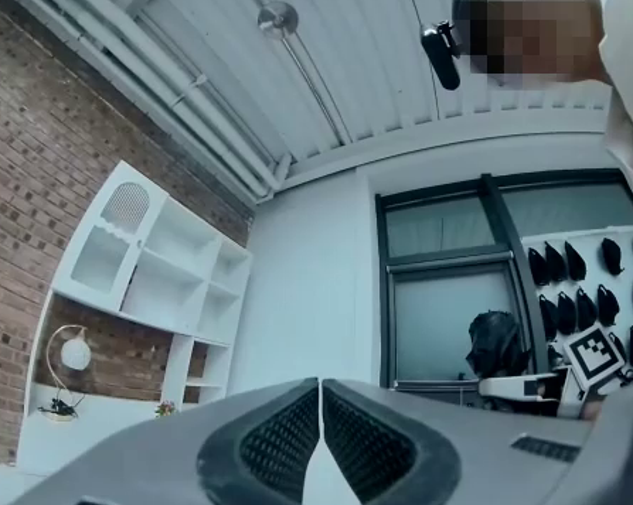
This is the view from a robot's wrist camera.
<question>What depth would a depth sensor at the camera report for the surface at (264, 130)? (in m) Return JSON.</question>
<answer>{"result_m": 1.83}</answer>
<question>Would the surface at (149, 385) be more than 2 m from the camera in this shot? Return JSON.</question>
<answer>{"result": false}</answer>
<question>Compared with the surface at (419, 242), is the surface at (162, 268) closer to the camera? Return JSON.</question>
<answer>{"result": true}</answer>
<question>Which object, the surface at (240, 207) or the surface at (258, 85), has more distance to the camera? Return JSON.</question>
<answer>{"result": "surface at (240, 207)"}</answer>
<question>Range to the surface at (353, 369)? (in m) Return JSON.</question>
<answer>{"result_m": 1.05}</answer>
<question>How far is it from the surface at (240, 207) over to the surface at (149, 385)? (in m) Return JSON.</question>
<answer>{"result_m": 1.70}</answer>
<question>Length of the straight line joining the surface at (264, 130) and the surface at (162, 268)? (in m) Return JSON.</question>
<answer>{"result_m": 1.48}</answer>
